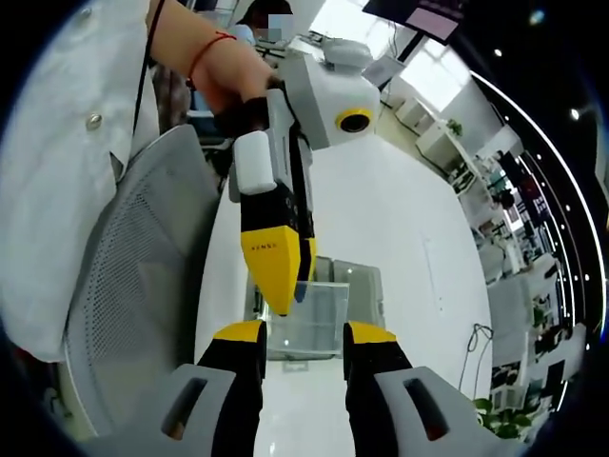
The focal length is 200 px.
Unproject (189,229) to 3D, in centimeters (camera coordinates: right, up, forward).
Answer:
(-17.8, 0.5, 27.6)

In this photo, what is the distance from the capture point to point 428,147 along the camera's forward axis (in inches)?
118.70

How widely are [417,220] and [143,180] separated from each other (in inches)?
27.16

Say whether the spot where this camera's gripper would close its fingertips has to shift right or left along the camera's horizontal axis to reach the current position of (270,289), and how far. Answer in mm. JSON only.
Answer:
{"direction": "left", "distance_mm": 24}

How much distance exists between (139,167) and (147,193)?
0.035 metres

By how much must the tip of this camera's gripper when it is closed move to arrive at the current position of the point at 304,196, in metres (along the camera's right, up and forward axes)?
(-0.004, 0.093, 0.047)

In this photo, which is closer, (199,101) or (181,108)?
(181,108)

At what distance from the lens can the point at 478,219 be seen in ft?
4.778

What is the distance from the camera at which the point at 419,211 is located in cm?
61.6

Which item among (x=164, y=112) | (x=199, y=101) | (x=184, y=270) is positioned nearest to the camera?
(x=184, y=270)

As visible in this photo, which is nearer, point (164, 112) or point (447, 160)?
point (164, 112)

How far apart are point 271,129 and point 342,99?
0.169ft

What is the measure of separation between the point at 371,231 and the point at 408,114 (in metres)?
4.613

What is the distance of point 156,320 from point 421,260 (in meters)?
0.606

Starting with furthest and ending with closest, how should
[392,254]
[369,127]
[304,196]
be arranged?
1. [392,254]
2. [304,196]
3. [369,127]

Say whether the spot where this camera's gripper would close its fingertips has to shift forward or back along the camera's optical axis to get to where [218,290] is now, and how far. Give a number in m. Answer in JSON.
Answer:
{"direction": "forward", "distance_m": 0.143}

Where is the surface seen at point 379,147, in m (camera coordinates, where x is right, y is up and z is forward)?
(0.297, 0.344, 0.718)

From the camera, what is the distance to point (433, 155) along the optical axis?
3123 mm

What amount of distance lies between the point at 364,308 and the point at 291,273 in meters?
0.272

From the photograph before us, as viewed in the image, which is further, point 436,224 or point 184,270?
point 436,224

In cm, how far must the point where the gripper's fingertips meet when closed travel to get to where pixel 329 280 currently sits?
19.2

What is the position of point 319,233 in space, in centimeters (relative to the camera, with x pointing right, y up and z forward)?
(2.8, -0.2, 39.3)

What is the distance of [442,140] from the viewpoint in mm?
2800

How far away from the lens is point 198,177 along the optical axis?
0.270 m

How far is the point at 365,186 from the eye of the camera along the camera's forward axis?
1.761 feet

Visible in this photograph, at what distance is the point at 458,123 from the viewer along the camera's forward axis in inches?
108.36

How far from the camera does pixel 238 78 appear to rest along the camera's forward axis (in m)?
0.110
